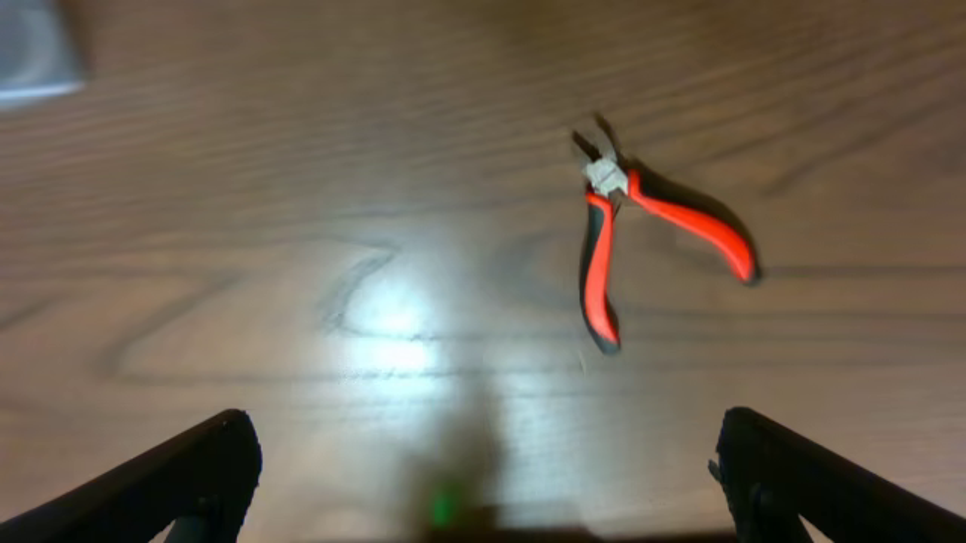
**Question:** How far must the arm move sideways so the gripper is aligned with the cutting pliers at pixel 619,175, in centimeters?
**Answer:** right: 6.1cm

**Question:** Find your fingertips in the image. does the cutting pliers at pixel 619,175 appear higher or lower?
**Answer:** higher

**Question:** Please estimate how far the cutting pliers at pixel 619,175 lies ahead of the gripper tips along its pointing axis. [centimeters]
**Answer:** ~14.3cm

